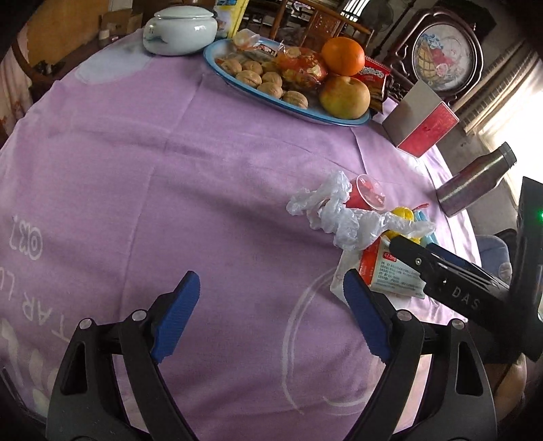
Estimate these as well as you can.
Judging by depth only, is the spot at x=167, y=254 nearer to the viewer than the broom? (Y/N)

I can't spot any broom.

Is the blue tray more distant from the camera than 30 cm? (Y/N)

N

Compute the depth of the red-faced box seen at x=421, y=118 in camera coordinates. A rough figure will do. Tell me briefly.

Estimated at 28 cm.

